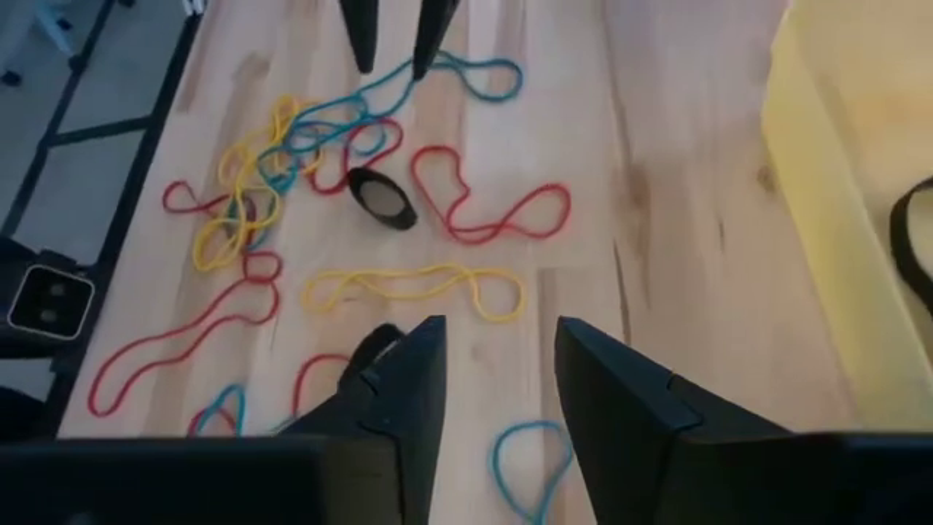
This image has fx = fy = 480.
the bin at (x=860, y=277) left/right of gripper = Right.
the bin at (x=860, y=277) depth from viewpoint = 18.9 centimeters.
